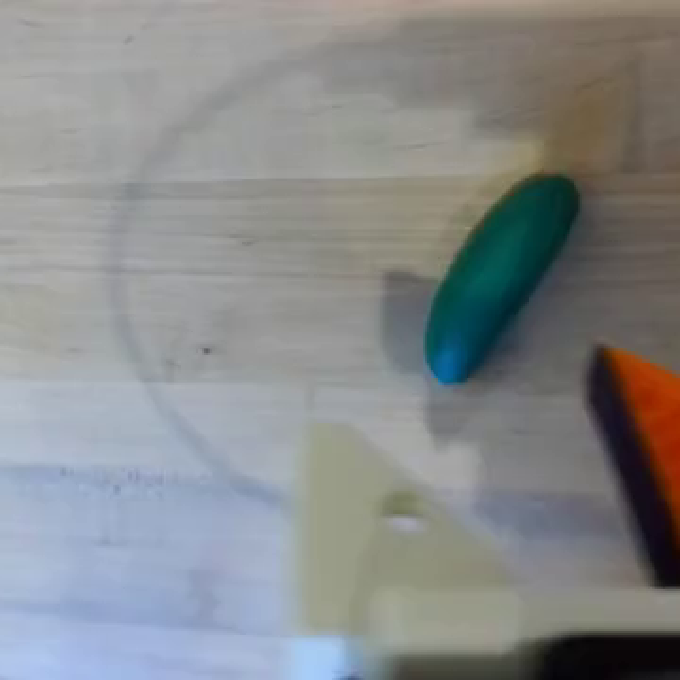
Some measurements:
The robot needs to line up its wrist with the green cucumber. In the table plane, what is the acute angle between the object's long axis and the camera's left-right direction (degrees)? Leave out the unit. 59
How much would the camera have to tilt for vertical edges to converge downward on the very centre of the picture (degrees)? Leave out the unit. 20
